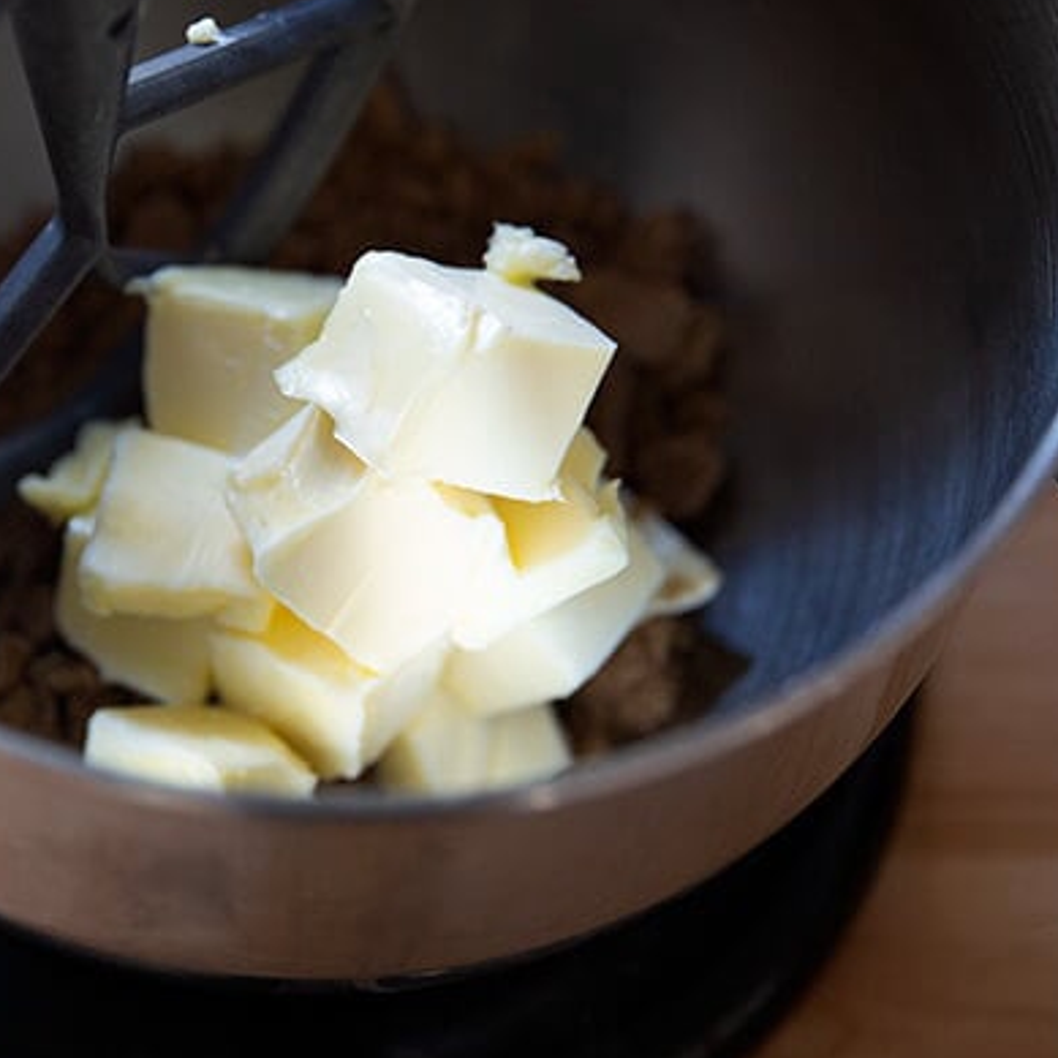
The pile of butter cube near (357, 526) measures 8.4 cm across.
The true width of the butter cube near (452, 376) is 4.0 cm.
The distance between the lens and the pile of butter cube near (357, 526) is 42.8 cm.
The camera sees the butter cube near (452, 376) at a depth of 42.1 cm.
